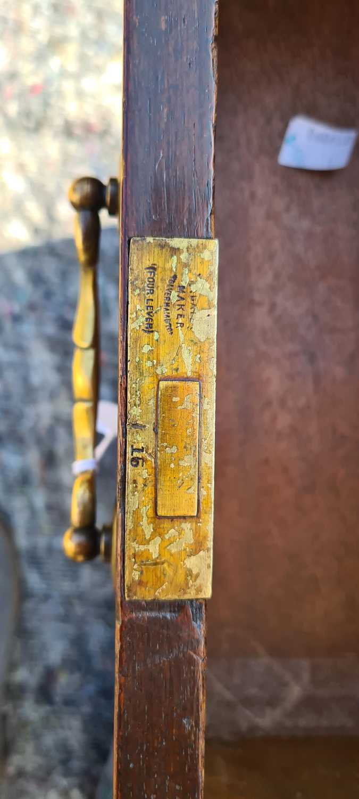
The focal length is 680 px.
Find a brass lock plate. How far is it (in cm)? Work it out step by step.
Position in the image: (170, 417)
Edges: (167, 596), (173, 241)
Size in the image = sqrt((173 - 167)**2 + (596 - 241)**2) = 355 px
Actual size ~ 6.8 cm
Depth = focal length * actual size / size in the image = 680 * 6.8 / 355 = 13.0 cm
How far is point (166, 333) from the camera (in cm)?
13.0
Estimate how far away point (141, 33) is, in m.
0.128
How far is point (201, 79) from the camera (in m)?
0.129
